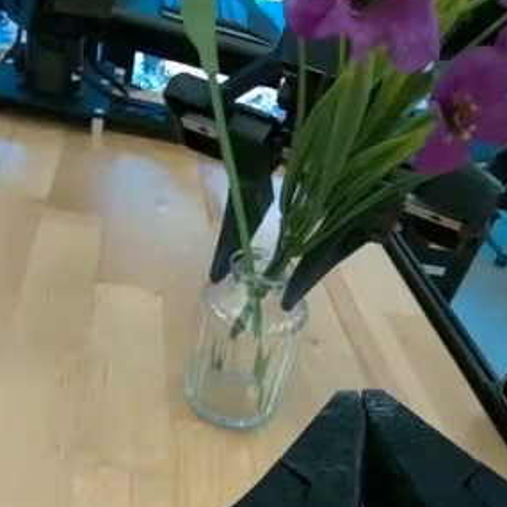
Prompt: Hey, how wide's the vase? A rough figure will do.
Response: about 57mm

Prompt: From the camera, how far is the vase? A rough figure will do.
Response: about 304mm

